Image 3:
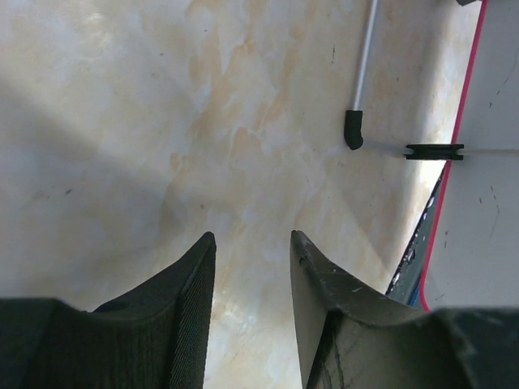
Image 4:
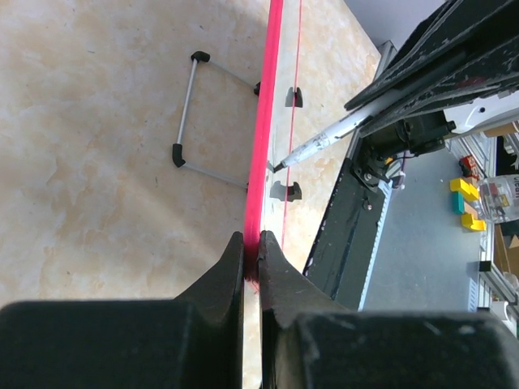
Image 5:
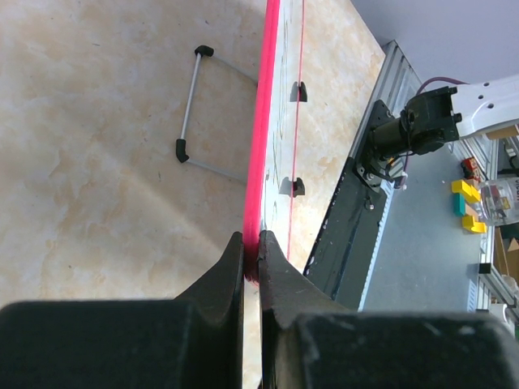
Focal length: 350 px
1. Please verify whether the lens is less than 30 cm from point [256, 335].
yes
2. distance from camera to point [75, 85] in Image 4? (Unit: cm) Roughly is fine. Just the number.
33
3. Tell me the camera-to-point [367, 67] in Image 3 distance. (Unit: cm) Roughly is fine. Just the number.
23
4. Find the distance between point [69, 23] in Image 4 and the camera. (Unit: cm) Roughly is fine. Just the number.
34
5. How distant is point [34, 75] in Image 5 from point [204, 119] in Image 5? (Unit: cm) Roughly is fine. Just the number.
18
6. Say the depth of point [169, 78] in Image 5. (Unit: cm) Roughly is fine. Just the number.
39
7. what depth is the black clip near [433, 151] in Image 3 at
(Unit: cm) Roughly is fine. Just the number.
29
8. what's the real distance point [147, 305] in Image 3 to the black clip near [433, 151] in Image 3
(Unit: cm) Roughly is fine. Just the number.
28
